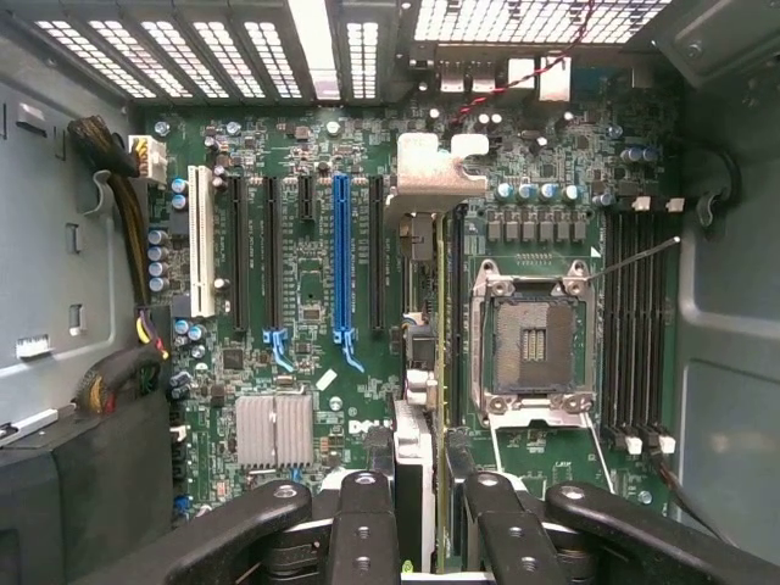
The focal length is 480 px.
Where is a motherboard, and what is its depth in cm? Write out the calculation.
Pixel: (334, 305)
Opposite edges: (154, 296), (675, 289)
Span in the image = √((675 - 154)² + (296 - 289)²) = 521 px
Real span ≈ 31.7 cm
Depth = focal length · real span / span in the image = 480 · 31.7 / 521 = 29.2 cm
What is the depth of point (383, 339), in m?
0.291
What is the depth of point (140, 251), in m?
0.274
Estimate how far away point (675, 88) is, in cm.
28.9
